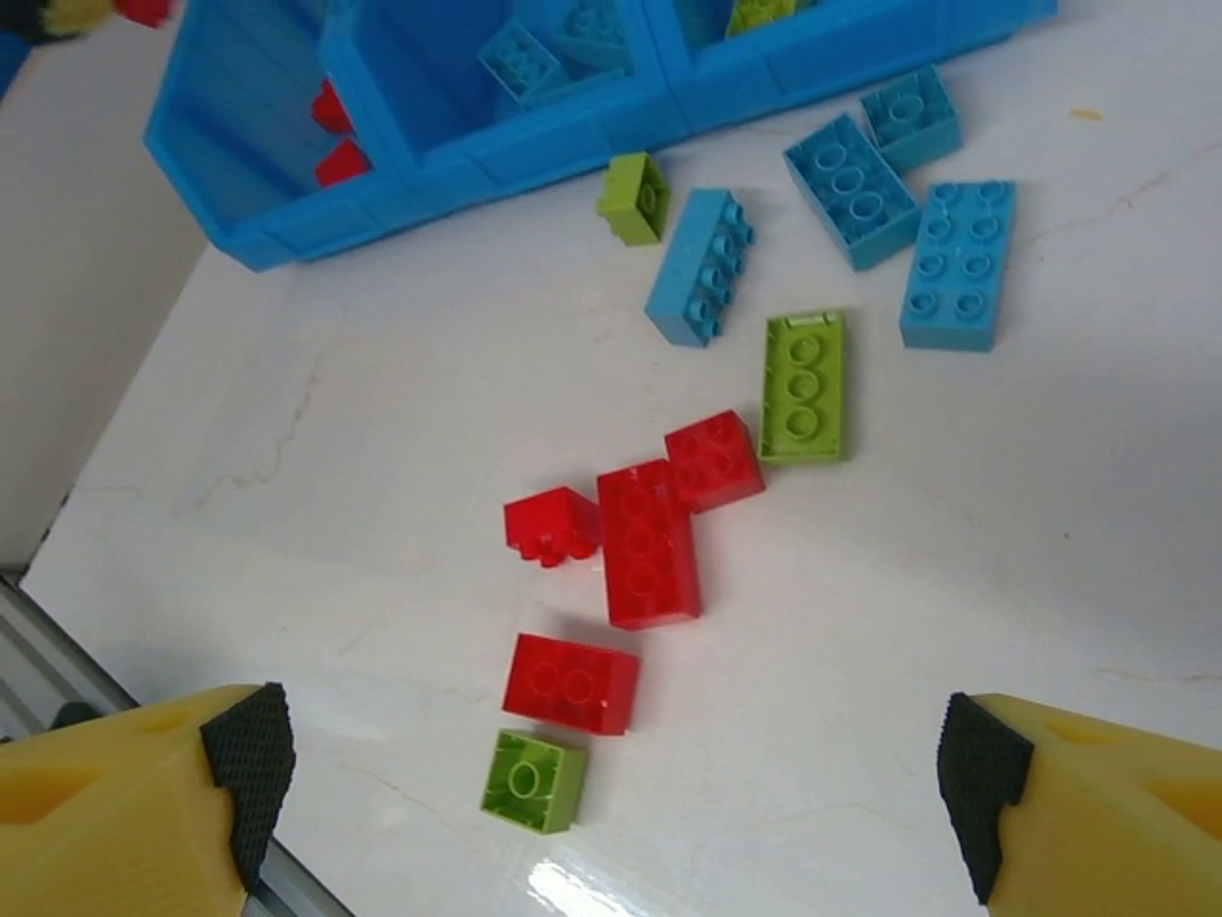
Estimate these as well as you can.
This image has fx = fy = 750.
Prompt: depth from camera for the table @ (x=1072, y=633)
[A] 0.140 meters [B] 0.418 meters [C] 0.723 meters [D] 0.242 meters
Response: D

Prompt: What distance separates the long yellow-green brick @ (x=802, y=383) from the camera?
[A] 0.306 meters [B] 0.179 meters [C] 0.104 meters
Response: A

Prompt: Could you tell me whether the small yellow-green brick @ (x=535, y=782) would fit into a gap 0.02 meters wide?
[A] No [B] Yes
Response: A

